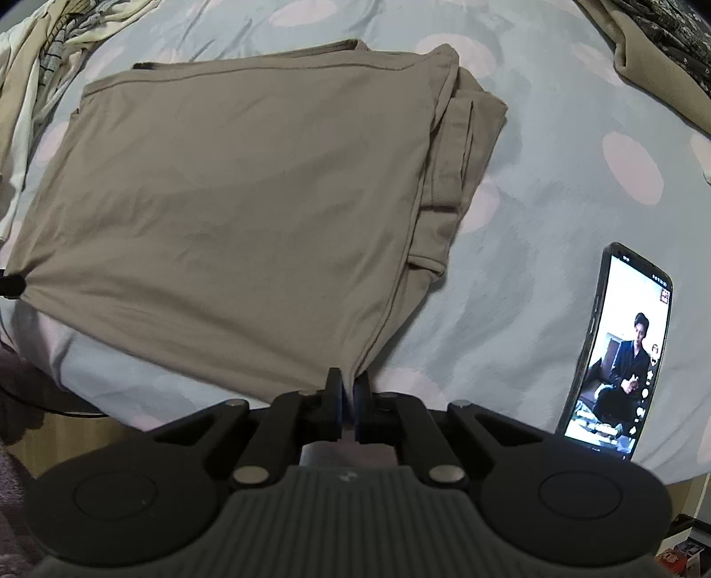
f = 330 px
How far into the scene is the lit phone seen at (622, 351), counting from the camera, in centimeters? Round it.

16 centimeters

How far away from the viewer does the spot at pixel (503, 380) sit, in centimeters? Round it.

17 centimeters

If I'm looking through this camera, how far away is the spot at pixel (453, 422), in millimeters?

81 millimeters

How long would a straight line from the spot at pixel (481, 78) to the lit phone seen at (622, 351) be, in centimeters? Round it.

23 centimeters

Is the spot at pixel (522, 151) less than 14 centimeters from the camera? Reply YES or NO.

NO

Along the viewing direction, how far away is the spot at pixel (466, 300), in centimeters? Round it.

18 centimeters

